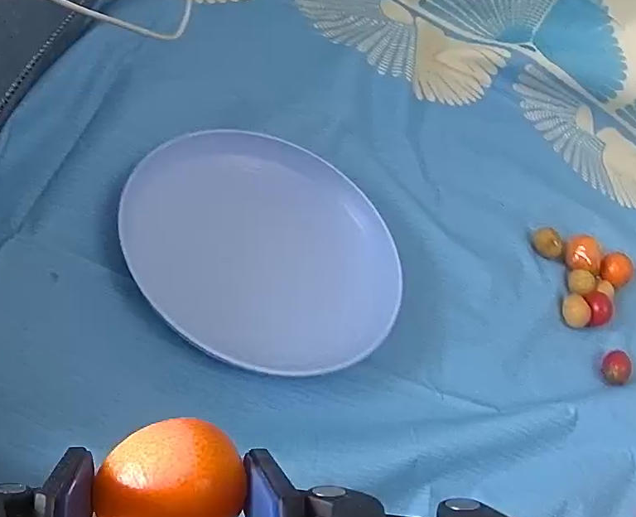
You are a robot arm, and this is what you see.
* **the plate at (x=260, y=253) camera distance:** 40.6 cm
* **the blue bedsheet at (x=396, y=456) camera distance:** 34.5 cm
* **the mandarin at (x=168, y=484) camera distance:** 12.0 cm
